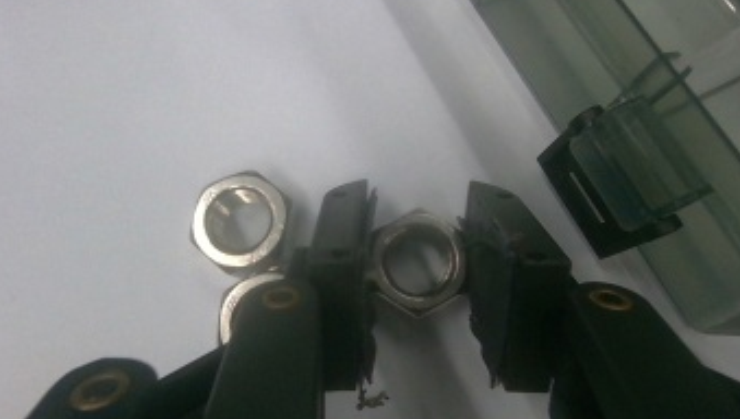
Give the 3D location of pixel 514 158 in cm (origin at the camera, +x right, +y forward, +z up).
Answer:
(3.5, 11.6, 1.3)

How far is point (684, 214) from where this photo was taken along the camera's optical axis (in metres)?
0.082

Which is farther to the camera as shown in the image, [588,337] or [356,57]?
[356,57]

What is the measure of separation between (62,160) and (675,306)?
0.151 metres

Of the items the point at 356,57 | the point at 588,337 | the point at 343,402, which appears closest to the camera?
the point at 588,337

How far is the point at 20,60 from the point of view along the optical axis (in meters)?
0.129

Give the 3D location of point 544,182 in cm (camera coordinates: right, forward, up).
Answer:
(4.2, 11.5, 0.7)

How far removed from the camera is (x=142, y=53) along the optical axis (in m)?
0.128

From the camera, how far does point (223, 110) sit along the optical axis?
12.3 cm

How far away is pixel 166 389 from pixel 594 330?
0.056 metres

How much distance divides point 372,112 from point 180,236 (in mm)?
56

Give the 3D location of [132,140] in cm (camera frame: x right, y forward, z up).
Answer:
(-6.1, 12.1, 1.8)

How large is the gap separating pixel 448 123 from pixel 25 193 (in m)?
0.108

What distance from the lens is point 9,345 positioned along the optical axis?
0.110 meters

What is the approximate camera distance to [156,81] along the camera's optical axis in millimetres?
125

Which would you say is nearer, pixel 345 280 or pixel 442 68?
pixel 345 280

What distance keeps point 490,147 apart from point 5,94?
129 mm

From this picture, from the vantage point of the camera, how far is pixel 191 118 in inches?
4.81

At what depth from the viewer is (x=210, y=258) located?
0.103m

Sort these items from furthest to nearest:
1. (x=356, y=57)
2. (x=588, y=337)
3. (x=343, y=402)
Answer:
1. (x=356, y=57)
2. (x=343, y=402)
3. (x=588, y=337)

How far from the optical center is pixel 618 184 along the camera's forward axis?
3.38 inches

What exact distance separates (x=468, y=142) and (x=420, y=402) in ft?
0.202

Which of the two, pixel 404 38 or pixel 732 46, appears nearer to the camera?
pixel 732 46
